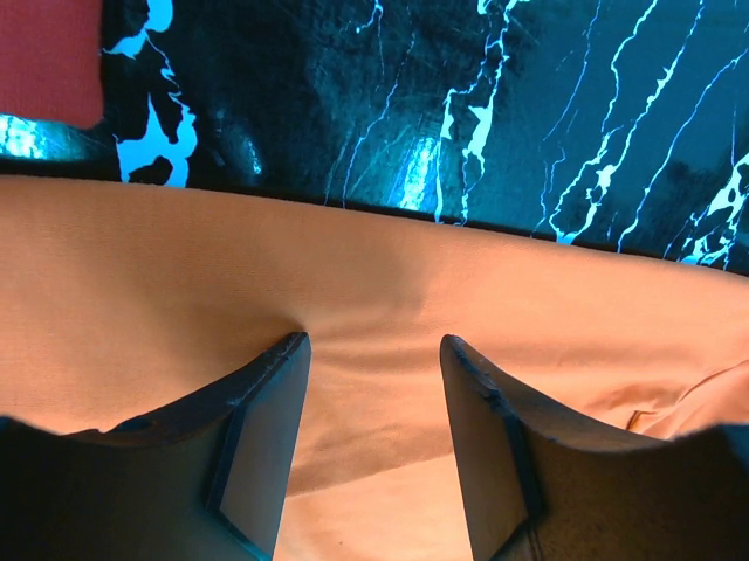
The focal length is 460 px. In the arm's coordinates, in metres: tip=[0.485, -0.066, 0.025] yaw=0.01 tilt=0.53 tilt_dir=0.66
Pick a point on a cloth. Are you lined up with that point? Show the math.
Cloth: at (142, 291)
Going straight down, the gripper lands at: (360, 329)
Error right in the picture ≈ -0.062 m
Error up in the picture ≈ 0.030 m
Picture right, in the arm's axes = (cos(yaw), sin(yaw)) = (cos(0.01), sin(0.01)) = (1.000, 0.010)
Picture up, in the arm's axes = (-sin(yaw), cos(yaw)) = (-0.010, 1.000)
Move = error right · picture right + error up · picture up = -0.062 · (1.000, 0.010) + 0.030 · (-0.010, 1.000) = (-0.062, 0.029) m
Goal = tip + move = (0.485, -0.066) + (-0.062, 0.029) = (0.423, -0.037) m
Distance to move = √((-0.062)² + 0.029²) = 0.068 m
Lined up (within 0.02 m)? 0.068 ≥ 0.02, so no
